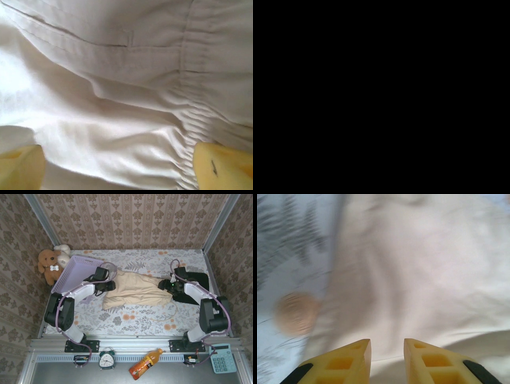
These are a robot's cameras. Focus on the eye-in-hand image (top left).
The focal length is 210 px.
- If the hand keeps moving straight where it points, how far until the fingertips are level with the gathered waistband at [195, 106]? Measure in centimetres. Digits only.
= 2.3
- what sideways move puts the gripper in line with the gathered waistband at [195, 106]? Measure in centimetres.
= right 4.1
